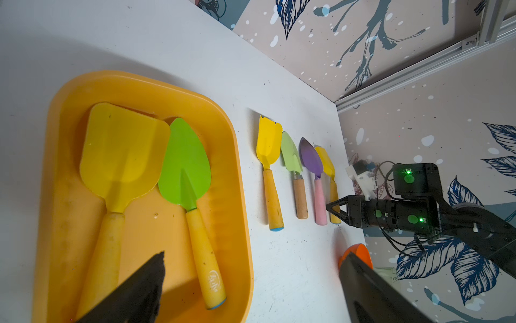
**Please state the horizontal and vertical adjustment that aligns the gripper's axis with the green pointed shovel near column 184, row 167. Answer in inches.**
Left by 3.5 in and down by 1.0 in

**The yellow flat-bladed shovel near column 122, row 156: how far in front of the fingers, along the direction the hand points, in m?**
0.102 m

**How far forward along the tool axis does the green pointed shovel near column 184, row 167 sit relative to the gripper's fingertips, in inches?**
5.5 in

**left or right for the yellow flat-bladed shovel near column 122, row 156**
Left

